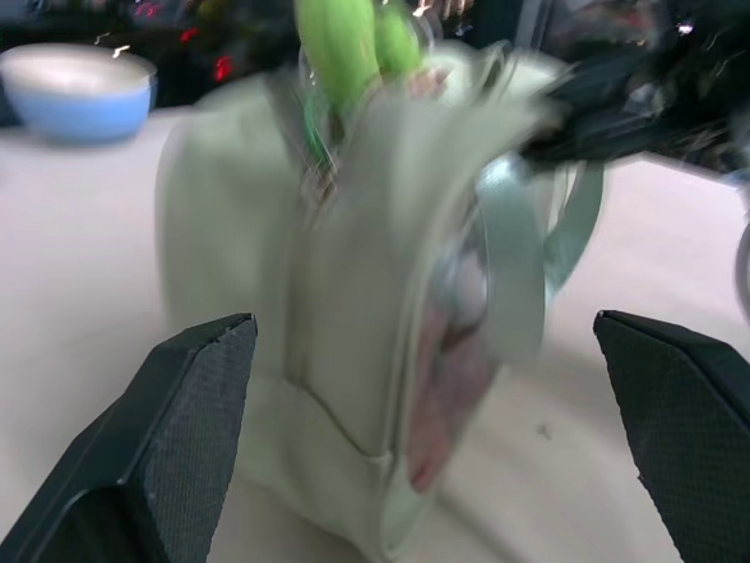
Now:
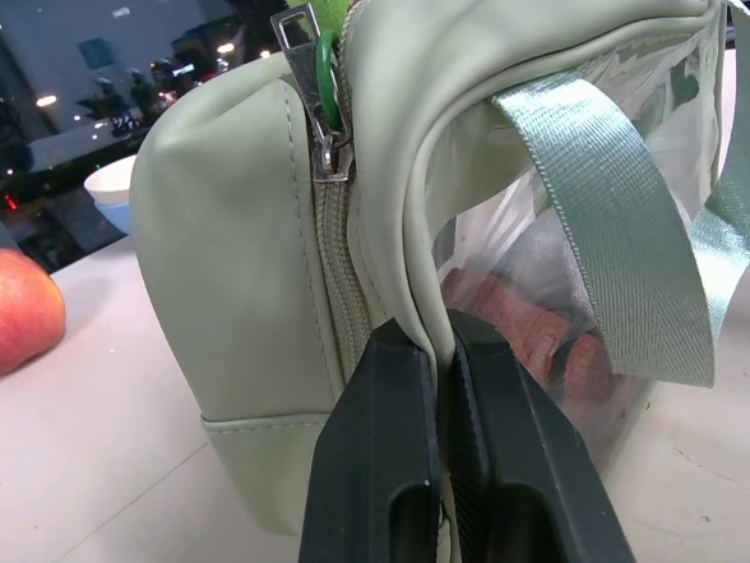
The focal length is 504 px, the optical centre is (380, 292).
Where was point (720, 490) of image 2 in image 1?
[488, 473]
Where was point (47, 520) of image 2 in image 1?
out of view
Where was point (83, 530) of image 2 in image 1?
out of view
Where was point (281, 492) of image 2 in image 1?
hidden
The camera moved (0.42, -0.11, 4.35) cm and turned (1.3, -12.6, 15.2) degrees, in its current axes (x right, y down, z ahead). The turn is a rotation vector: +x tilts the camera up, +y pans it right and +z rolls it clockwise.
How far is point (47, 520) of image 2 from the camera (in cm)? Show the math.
Match in image 1: out of view, so can't triangulate
Depth by eye: about 23.8 cm
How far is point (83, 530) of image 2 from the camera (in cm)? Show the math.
Match in image 1: out of view, so can't triangulate
Depth by eye: about 22.8 cm
